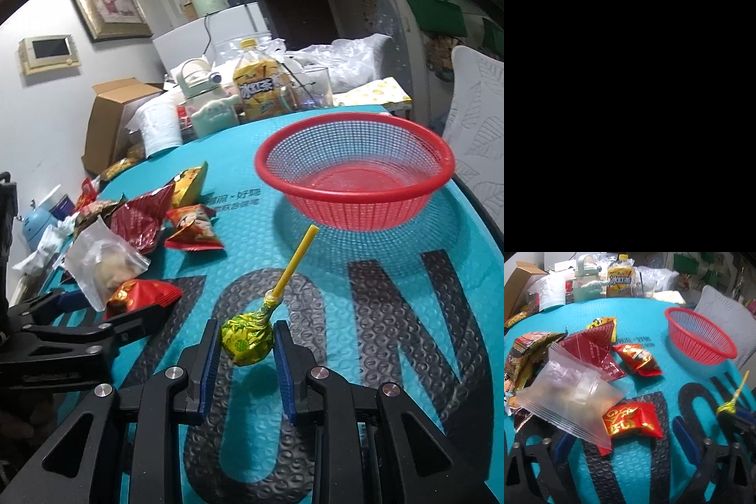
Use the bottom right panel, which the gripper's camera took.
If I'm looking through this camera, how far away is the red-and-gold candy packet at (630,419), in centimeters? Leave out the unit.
10.1

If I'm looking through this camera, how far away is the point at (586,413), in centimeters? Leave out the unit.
7.9

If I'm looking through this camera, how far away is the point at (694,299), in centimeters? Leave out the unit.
159.9

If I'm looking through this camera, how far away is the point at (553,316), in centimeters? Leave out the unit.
24.5

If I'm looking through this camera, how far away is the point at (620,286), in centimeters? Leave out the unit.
31.7

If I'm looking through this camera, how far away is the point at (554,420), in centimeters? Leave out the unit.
7.1

